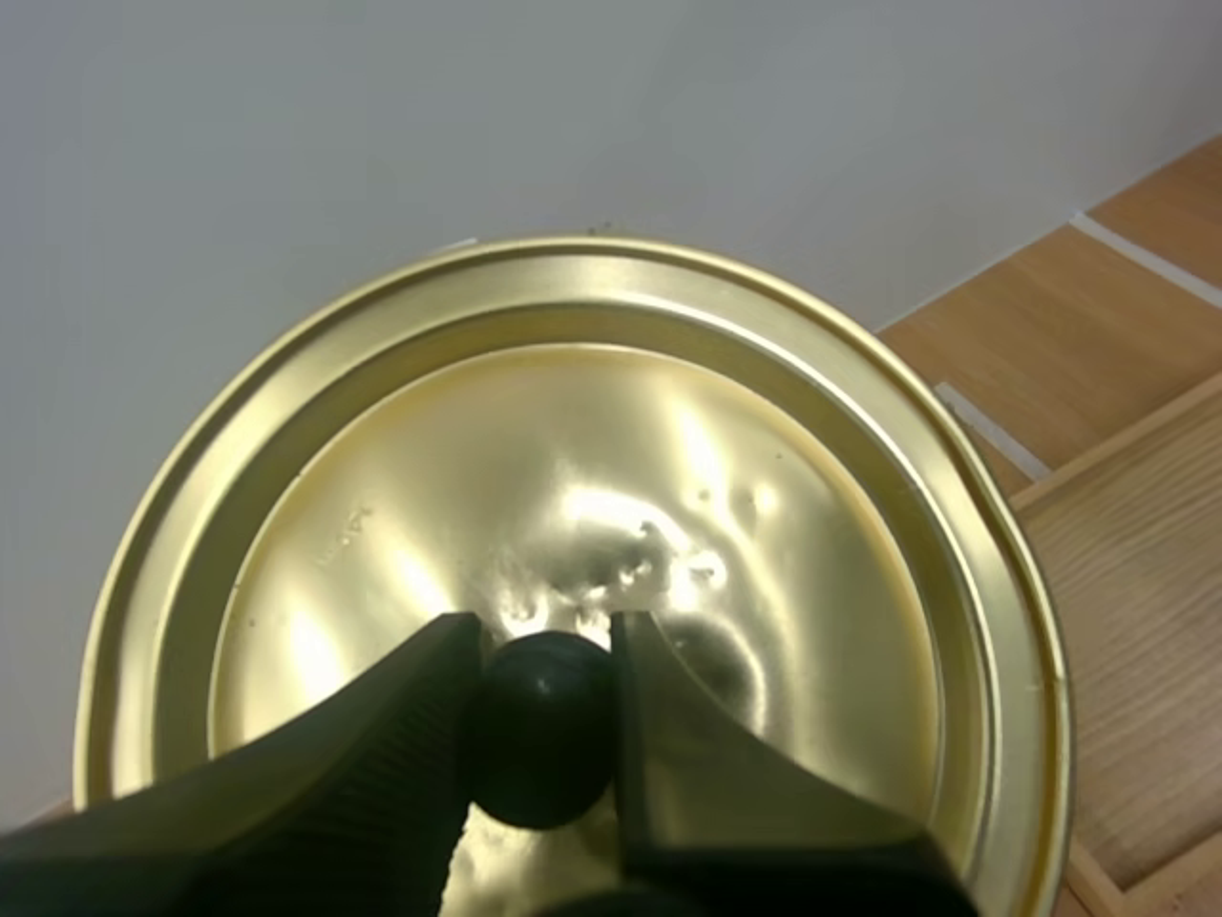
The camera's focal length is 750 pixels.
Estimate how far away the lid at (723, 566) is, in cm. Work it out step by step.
Real span: about 16.3 cm
Opposite edges: (146, 498), (1046, 604)
Span in pixels = sqrt((1046 - 146)^2 + (604 - 498)^2) = 906 px
Distance = focal length * real span / span in pixels = 750 * 16.3 / 906 = 13.5 cm
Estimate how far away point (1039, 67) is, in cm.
39.4
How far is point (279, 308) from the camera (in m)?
0.292
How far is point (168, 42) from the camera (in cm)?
22.0
